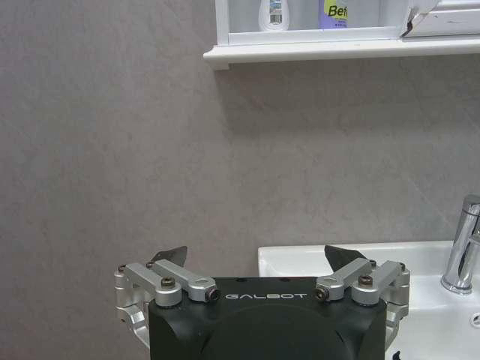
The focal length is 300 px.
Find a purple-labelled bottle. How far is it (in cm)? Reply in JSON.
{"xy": [332, 10], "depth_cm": 44.8}
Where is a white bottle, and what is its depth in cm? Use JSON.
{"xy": [274, 16], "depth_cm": 45.5}
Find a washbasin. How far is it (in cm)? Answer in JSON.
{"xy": [440, 329], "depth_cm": 53.7}
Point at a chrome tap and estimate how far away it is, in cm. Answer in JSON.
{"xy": [457, 277], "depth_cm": 56.9}
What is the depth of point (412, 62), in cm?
53.6
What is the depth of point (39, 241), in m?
0.646
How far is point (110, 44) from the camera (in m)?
0.541
